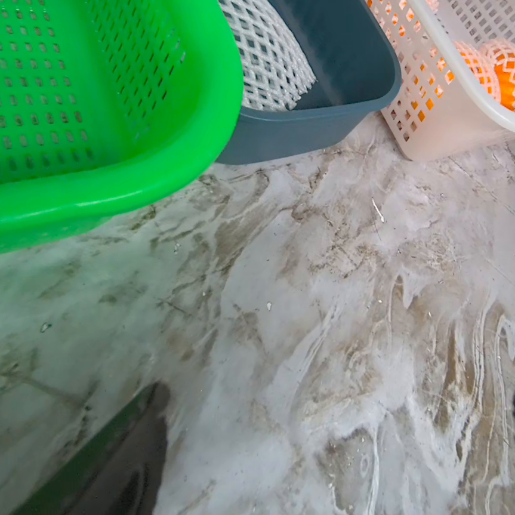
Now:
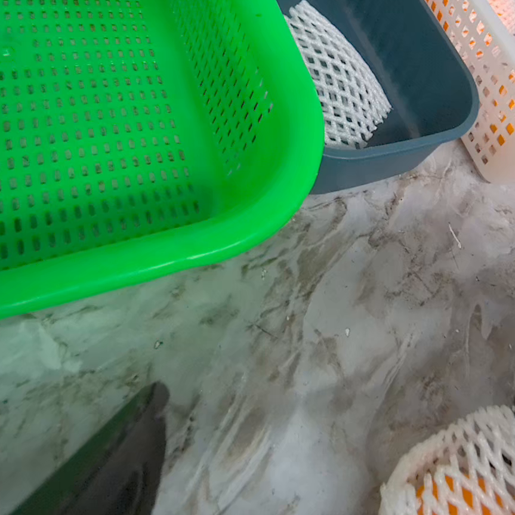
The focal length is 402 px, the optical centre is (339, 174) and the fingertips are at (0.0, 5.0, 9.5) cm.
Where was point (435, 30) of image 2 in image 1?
[359, 3]
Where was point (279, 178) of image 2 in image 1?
[192, 126]
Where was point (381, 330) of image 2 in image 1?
[304, 303]
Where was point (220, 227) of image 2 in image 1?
[120, 173]
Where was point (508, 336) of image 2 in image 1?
[428, 304]
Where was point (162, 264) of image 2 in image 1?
[44, 210]
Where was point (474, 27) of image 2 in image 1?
[397, 4]
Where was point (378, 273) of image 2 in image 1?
[302, 246]
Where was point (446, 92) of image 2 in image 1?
[369, 66]
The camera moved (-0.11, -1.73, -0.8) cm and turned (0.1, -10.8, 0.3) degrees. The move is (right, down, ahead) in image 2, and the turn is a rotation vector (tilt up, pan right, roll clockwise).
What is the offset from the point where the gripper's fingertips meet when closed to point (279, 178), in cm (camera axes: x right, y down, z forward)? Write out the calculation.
Same point in image 1: (192, 126)
Lens distortion: small
Without the rotation = (192, 126) rotated by (-0.1, 10.8, -0.3) degrees = (273, 130)
Disparity in y = 130 - 178 = -48 px
Pixels from centre = 130 - 174 = -44 px
Depth = (focal length · move down - pixels from centre · move ahead) / disparity = (402 · (-1.73) - (-44) · (-0.8)) / (-48) = (-695.46 - 35.2) / (-48) = -730.66 / (-48) = 15.2 cm
Right of the camera = (x - centre x) · depth / focal length = (279 - 339) · 15.2 / 402 = -2.3 cm
Down from the camera = (y - centre y) · depth / focal length = (178 - 174) · 15.2 / 402 = 0.2 cm
From the fingertips = (right, down, depth) - fingertips = (-2.3, 0.2, 15.2) - (0.0, 5.0, 9.5) = (-2.3, -4.8, 5.7) cm
Would closing now pinch that exact spot? no
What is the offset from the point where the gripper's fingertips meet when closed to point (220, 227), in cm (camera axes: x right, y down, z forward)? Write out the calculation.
Same point in image 1: (120, 173)
Lens distortion: small
Without the rotation = (120, 173) rotated by (-0.1, 10.8, -0.3) degrees = (210, 175)
Disparity in y = 175 - 227 = -52 px
Pixels from centre = 175 - 174 = 1 px
Depth = (focal length · move down - pixels from centre · move ahead) / disparity = (402 · (-1.73) - 1 · (-0.8)) / (-52) = (-695.46 - (-0.8)) / (-52) = -694.66 / (-52) = 13.4 cm
Right of the camera ≈ -3.9 cm
Down from the camera ≈ 1.6 cm
From the fingertips = (right, down, depth) - fingertips = (-3.9, 1.6, 13.4) - (0.0, 5.0, 9.5) = (-3.9, -3.4, 3.9) cm
Would closing now pinch that exact spot? no
